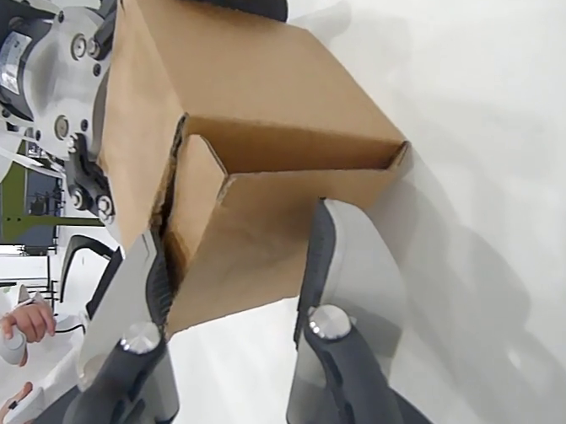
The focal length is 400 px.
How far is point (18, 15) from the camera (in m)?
0.205
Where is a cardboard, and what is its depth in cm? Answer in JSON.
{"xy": [233, 121], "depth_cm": 11.0}
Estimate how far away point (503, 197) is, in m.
0.115
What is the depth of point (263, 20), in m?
0.167
